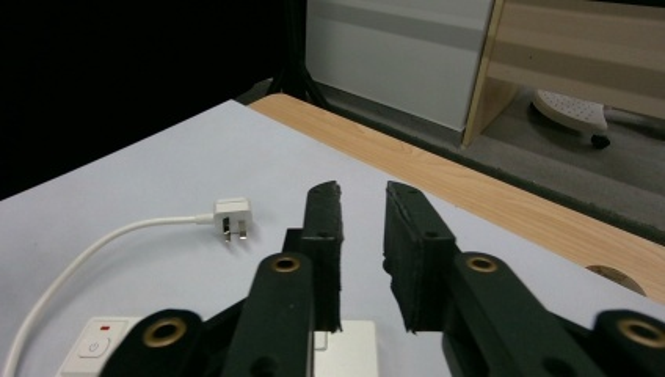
Suppose the right side of the image were blacked out. Would the plug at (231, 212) be hidden? -> no
To bring the power strip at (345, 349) into the middle of the view after focusing on the plug, should I tell the operator to pan left or right? -> right
If you swept your eyes down from the top edge of the picture, which of the power strip or the plug would you come to first? -> the plug
